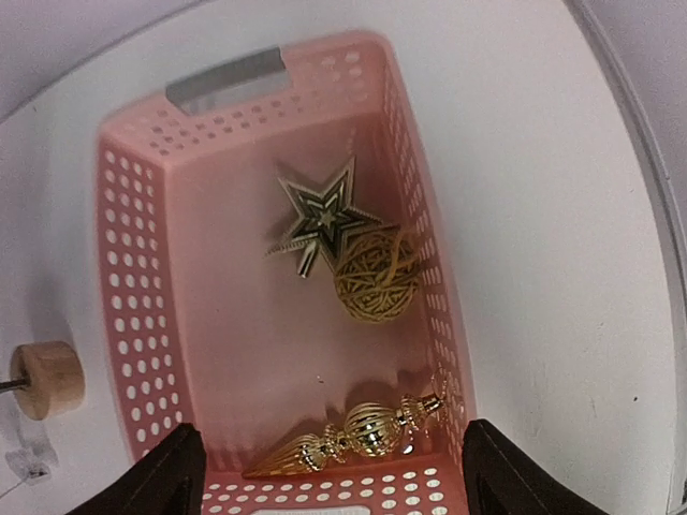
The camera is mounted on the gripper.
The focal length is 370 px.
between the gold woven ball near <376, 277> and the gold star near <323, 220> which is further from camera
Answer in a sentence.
Of the gold woven ball near <376, 277> and the gold star near <323, 220>, the more distant from the viewpoint is the gold star.
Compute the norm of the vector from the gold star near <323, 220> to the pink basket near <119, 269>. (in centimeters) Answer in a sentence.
In the real scene, the gold star near <323, 220> and the pink basket near <119, 269> are separated by 14.7 cm, point to point.
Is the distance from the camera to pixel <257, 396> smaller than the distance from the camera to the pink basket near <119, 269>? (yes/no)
no
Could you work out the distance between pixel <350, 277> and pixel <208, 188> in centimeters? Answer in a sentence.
Measured point to point, pixel <350, 277> and pixel <208, 188> are 14.7 cm apart.
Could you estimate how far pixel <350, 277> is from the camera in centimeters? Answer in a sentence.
From the lens, pixel <350, 277> is about 21.2 cm away.
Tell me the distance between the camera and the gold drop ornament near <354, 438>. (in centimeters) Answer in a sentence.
The scene depth at the gold drop ornament near <354, 438> is 22.4 cm.
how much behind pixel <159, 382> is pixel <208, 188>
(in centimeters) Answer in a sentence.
The camera's distance to pixel <208, 188> is greater than its distance to pixel <159, 382> by 4.7 cm.
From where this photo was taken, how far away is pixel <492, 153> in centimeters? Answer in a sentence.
Pixel <492, 153> is at a depth of 25.5 cm.
